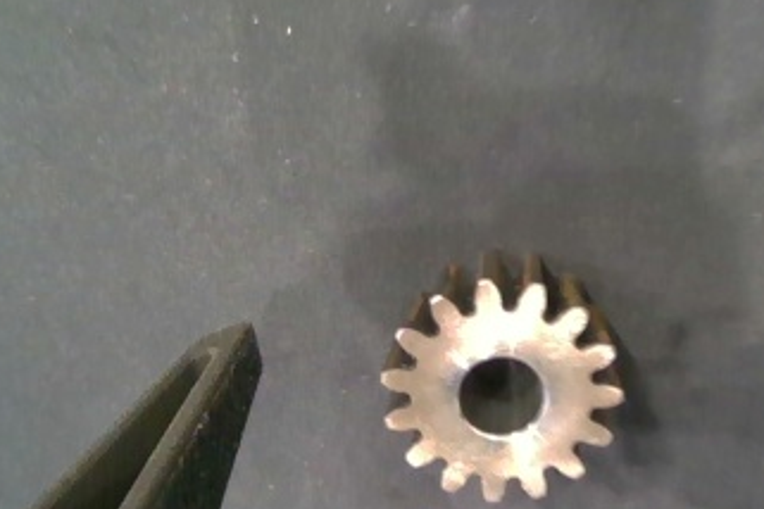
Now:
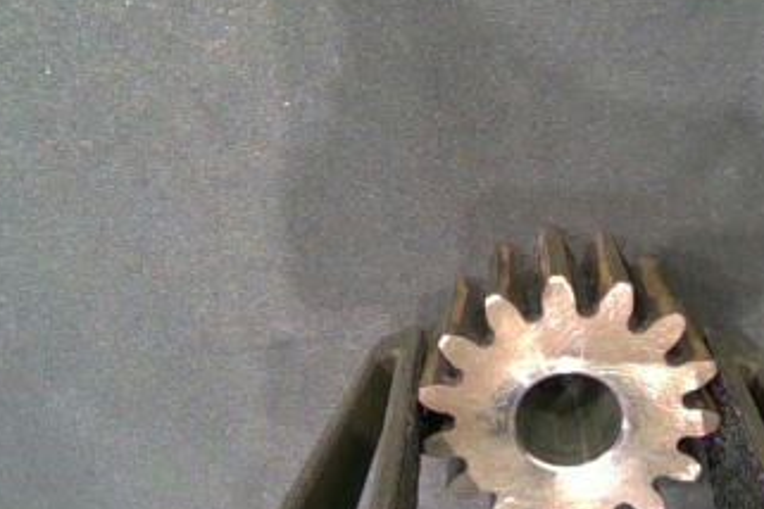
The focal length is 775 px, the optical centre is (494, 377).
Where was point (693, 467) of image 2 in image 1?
[605, 434]
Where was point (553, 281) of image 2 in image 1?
[482, 284]
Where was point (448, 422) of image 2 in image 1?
[406, 400]
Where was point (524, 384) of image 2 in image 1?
[464, 367]
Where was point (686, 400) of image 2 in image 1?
[594, 378]
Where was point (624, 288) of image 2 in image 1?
[538, 288]
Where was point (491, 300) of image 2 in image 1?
[435, 300]
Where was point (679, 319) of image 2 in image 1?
[583, 312]
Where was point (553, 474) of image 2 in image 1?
[491, 442]
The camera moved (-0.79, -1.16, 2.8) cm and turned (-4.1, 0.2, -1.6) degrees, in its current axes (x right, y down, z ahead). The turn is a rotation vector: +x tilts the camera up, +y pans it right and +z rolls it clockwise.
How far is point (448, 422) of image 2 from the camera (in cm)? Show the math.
Same point in image 1: (406, 400)
Lens distortion: small
Corrected for the turn = (406, 400) rotated by (4.1, -0.2, 1.6) degrees = (403, 342)
Shift in y = 342 − 422 = -80 px
Pixels from centre = 342 − 377 = -35 px
Depth = (focal length × move down − pixels from centre × move ahead) / shift = (775 × (-1.16) − (-35) × 2.8) / (-80) = (-899 − (-98)) / (-80) = -801 / (-80) = 10.0 cm
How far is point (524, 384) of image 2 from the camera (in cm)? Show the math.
Same point in image 1: (464, 367)
Lens distortion: small
Corrected for the turn = (464, 367) rotated by (4.1, -0.2, 1.6) degrees = (462, 311)
Shift in y = 311 − 384 = -73 px
Pixels from centre = 311 − 377 = -66 px
Depth = (focal length × move down − pixels from centre × move ahead) / shift = (775 × (-1.16) − (-66) × 2.8) / (-73) = (-899 − (-184.8)) / (-73) = -714.2 / (-73) = 9.8 cm
